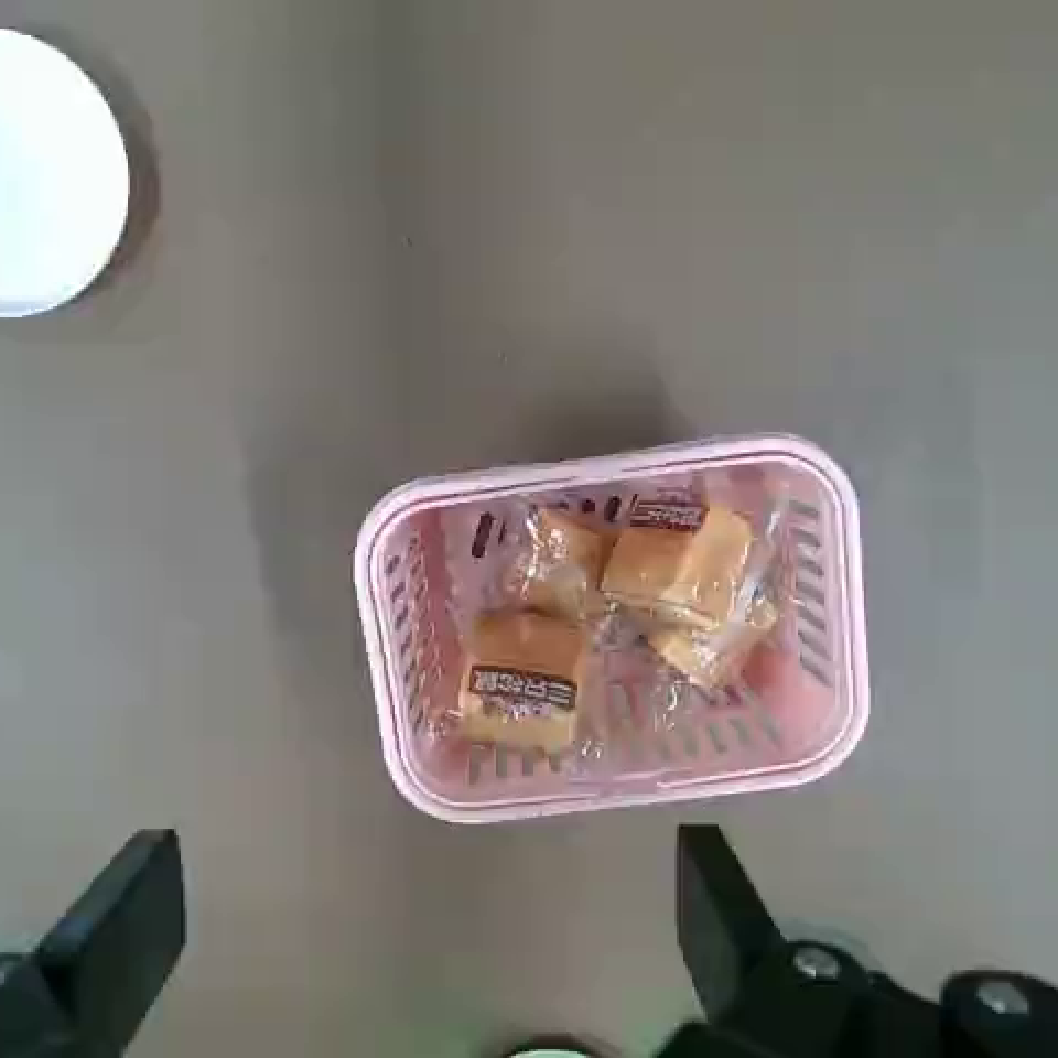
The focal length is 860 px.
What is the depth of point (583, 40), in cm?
55.8
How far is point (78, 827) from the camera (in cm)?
66.9
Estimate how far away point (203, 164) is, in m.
0.581
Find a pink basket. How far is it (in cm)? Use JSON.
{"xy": [382, 642], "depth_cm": 47.3}
